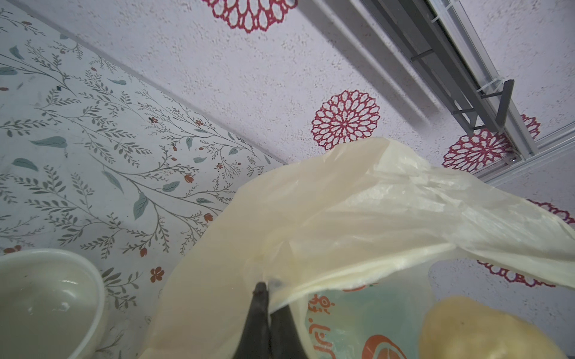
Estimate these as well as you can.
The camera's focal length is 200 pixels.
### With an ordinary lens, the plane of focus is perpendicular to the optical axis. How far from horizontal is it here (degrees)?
55

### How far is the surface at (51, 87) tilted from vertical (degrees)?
90

